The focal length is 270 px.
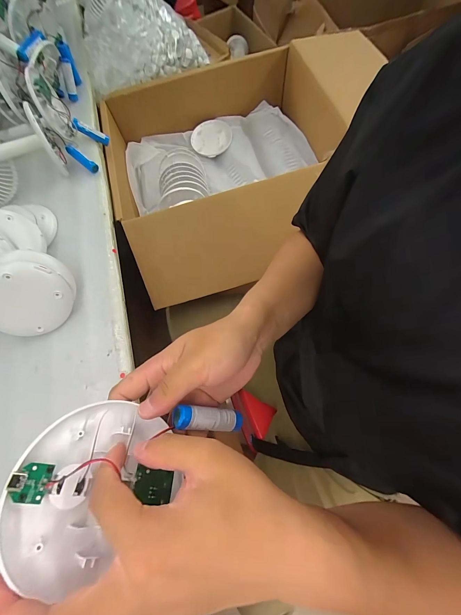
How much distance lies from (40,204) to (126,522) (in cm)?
56.0

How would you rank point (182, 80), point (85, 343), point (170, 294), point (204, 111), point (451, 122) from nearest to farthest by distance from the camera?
point (451, 122), point (85, 343), point (170, 294), point (182, 80), point (204, 111)

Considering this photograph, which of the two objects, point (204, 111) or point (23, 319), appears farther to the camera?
point (204, 111)

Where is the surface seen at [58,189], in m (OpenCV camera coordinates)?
(-0.322, -0.220, 0.497)

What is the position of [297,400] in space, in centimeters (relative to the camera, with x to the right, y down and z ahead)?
(10.4, 14.5, 41.2)

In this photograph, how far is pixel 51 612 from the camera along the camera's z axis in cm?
12.6

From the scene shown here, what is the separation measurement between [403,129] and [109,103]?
0.738 meters

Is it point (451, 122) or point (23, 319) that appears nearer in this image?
point (451, 122)

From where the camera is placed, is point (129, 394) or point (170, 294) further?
point (170, 294)

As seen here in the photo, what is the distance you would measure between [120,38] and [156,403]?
0.808m

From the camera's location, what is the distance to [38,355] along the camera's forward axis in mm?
394

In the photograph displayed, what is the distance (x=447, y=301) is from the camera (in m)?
0.176

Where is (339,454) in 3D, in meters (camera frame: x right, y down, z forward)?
(0.153, 0.206, 0.372)

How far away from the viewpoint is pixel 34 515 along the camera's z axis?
15.8 cm

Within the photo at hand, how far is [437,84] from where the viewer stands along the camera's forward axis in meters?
0.165

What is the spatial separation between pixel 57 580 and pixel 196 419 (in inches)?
4.50

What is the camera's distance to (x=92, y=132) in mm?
531

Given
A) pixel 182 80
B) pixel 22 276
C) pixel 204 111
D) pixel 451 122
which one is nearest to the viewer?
pixel 451 122

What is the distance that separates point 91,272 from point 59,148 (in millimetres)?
258

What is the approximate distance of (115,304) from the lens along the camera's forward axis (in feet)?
1.359

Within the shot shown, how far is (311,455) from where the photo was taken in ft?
1.491

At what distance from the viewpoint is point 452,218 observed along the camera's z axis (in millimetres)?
165

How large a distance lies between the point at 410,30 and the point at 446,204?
1208 mm
